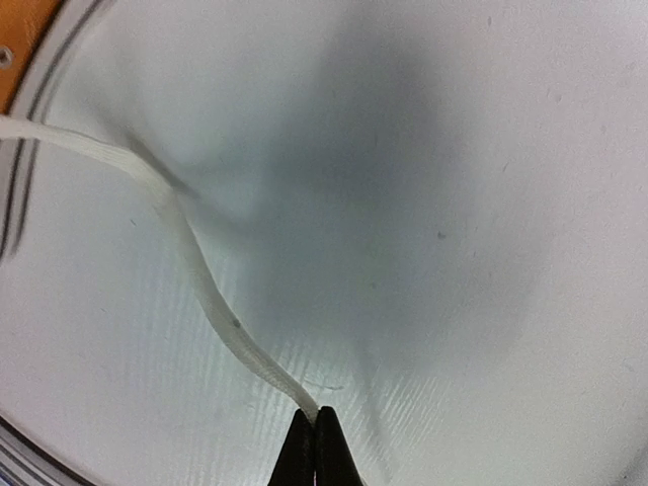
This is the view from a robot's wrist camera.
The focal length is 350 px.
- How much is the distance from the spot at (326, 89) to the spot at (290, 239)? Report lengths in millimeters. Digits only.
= 59
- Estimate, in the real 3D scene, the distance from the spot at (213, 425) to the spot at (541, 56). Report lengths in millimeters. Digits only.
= 224
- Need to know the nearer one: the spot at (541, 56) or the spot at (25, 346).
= spot at (541, 56)
